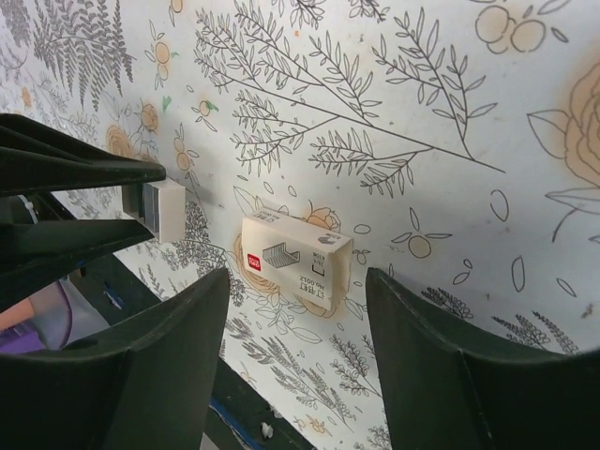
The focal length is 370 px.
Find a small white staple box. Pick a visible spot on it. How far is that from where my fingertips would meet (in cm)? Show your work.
Where the fingertips would meet: at (296, 276), depth ≈ 14.9 cm
Small white staple box: at (301, 257), depth ≈ 16.4 cm
Ahead = object depth - fingertip depth = 16.4 - 14.9 = 1.5 cm
Right of the fingertips ≈ 0.2 cm
Down from the fingertips ≈ -0.7 cm
Straight-line distance = √(ahead² + right² + down²) = √(1.5² + 0.2² + (-0.7)²) = 1.7 cm
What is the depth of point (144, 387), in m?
0.067
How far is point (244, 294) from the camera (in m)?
0.230
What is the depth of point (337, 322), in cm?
18.6
